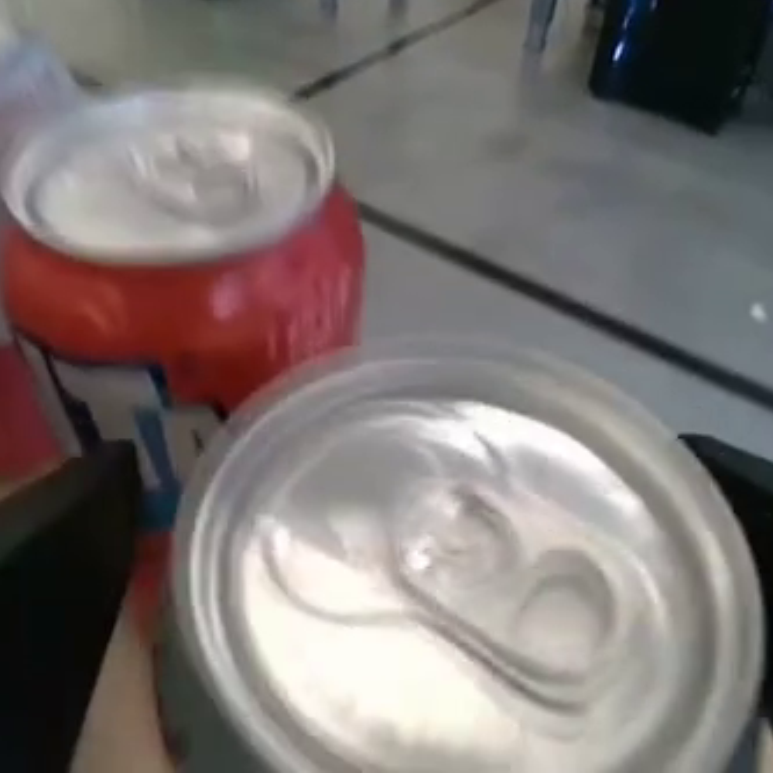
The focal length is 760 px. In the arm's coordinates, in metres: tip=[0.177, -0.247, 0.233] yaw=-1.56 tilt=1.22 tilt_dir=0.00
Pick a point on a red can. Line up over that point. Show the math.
Red can: pixel (191, 265)
Where the gripper would land: (397, 490)
Error right in the picture ≈ -0.032 m
Error up in the picture ≈ 0.025 m
Picture right, in the arm's axes = (cos(yaw), sin(yaw)) = (cos(-1.56), sin(-1.56)) = (0.011, -1.000)
Picture up, in the arm's axes = (-sin(yaw), cos(yaw)) = (1.000, 0.011)
Move = error right * picture right + error up * picture up = -0.032 * (0.011, -1.000) + 0.025 * (1.000, 0.011) = (0.025, 0.032) m
Goal = tip + move = (0.177, -0.247) + (0.025, 0.032) = (0.202, -0.215) m
Length of the move = sqrt(0.025^2 + 0.032^2) = 0.041 m
Lined up already (within 0.02 m)? 0.041 >= 0.02, so no
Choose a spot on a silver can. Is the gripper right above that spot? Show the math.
Silver can: pixel (465, 565)
Where the gripper would land: (397, 490)
Error right in the picture ≈ 0.004 m
Error up in the picture ≈ -0.024 m
Picture right, in the arm's axes = (cos(yaw), sin(yaw)) = (cos(-1.56), sin(-1.56)) = (0.011, -1.000)
Picture up, in the arm's axes = (-sin(yaw), cos(yaw)) = (1.000, 0.011)
Move = error right * picture right + error up * picture up = 0.004 * (0.011, -1.000) + (-0.024) * (1.000, 0.011) = (-0.024, -0.004) m
Goal = tip + move = (0.177, -0.247) + (-0.024, -0.004) = (0.153, -0.251) m
Length of the move = sqrt((-0.024)^2 + (-0.004)^2) = 0.024 m
Lined up (within 0.02 m)? 0.024 >= 0.02, so no
